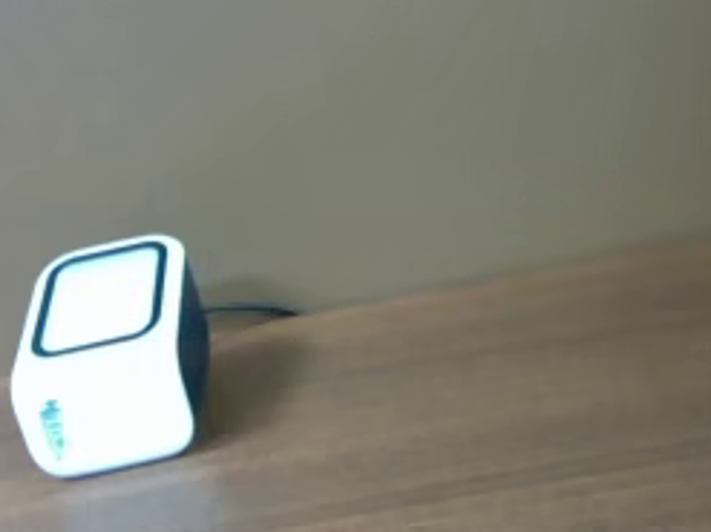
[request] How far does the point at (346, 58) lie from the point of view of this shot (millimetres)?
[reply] The camera is separated from the point at (346, 58) by 582 millimetres.
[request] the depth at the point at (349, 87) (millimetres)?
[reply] The point at (349, 87) lies at roughly 589 millimetres from the camera.
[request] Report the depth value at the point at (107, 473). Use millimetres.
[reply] From where the picture was taken, the point at (107, 473) is about 520 millimetres away.
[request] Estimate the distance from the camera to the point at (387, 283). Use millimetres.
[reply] The camera is separated from the point at (387, 283) by 638 millimetres.
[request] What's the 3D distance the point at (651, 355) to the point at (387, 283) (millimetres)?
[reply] The point at (651, 355) and the point at (387, 283) sit about 206 millimetres from each other.
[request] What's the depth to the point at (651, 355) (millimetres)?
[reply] In camera coordinates, the point at (651, 355) has a depth of 488 millimetres.
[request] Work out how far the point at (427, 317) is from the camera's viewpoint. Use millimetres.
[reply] The picture puts the point at (427, 317) at a depth of 597 millimetres.
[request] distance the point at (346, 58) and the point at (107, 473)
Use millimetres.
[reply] distance from the point at (346, 58) to the point at (107, 473) is roughly 277 millimetres
